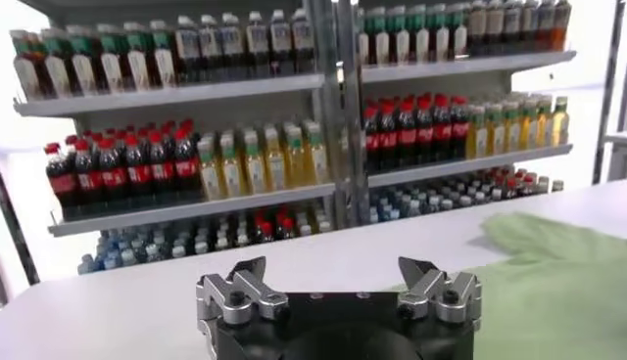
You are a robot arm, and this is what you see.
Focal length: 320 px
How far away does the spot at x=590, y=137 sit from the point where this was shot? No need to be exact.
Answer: 204 cm
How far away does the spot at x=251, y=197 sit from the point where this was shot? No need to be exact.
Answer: 105 cm
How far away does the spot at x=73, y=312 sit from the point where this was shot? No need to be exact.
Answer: 42 cm
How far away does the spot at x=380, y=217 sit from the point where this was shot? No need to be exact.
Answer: 125 cm
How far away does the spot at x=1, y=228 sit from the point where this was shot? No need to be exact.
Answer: 153 cm
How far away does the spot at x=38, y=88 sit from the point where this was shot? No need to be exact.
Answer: 90 cm
